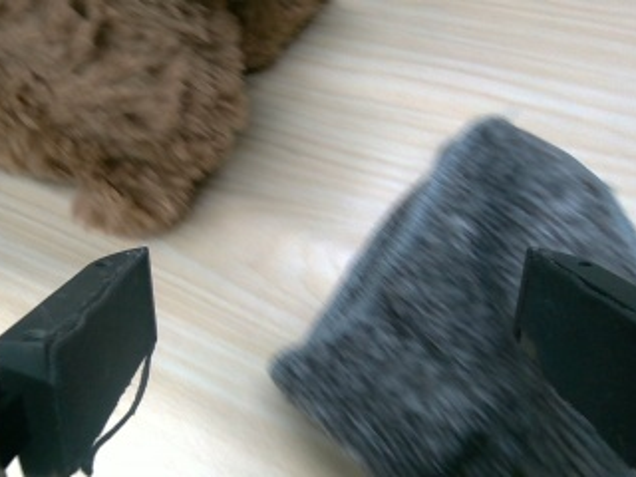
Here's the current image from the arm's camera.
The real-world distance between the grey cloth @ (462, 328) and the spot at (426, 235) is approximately 3.9 cm.
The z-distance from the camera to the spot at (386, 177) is 19.4 cm.
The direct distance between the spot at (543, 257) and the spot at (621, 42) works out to 19.2 cm.
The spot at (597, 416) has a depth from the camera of 7.5 cm.
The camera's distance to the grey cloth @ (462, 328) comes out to 14.8 cm.
